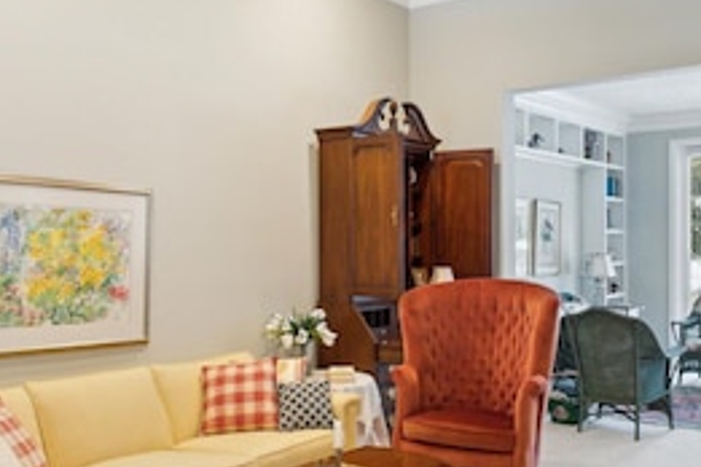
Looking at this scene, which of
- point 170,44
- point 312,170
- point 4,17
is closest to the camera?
point 4,17

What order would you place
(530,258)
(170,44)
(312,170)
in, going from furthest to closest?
(530,258) → (312,170) → (170,44)

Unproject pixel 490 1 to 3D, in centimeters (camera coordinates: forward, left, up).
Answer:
(579, -99, 163)

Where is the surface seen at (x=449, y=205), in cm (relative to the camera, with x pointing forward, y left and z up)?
(581, -71, 20)

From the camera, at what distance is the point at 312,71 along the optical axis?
17.5 feet

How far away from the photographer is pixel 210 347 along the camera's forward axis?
15.1 ft

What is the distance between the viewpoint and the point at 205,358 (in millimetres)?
4553

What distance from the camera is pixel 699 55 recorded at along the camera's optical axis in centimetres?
491

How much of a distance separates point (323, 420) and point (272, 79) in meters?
2.12

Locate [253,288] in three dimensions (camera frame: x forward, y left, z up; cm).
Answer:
(489, 57, -33)

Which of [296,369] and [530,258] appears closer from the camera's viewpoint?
[296,369]

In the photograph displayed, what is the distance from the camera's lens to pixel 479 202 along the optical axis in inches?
224

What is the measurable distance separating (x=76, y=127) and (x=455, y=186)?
276cm

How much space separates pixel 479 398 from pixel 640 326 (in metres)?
1.87

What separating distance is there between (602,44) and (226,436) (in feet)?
11.1

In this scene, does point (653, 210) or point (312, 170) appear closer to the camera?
point (312, 170)

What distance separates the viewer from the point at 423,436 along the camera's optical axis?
161 inches

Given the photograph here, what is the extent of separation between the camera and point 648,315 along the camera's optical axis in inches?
375

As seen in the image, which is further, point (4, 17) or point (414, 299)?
point (414, 299)

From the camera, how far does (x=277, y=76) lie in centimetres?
508

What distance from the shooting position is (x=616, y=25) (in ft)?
17.1

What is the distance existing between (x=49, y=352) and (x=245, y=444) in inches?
39.2

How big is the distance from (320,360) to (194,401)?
4.28ft
